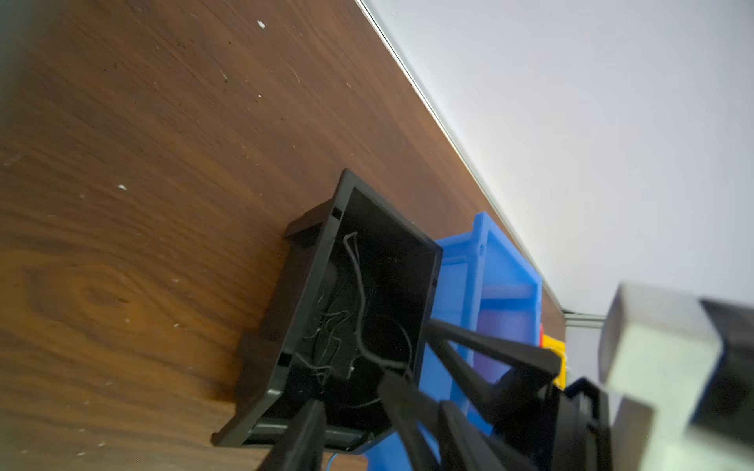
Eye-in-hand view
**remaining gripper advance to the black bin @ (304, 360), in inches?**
Roughly 4.1 inches.

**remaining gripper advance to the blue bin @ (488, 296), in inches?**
Roughly 9.2 inches.

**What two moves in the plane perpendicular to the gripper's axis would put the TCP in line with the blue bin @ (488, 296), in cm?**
Right 15.0 centimeters, then down 11.9 centimeters.

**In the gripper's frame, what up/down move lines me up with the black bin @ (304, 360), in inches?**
Down 3.5 inches.

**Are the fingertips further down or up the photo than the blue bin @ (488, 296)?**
Down.

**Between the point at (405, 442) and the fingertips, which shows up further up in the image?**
The fingertips.

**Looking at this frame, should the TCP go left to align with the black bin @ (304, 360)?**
Yes.

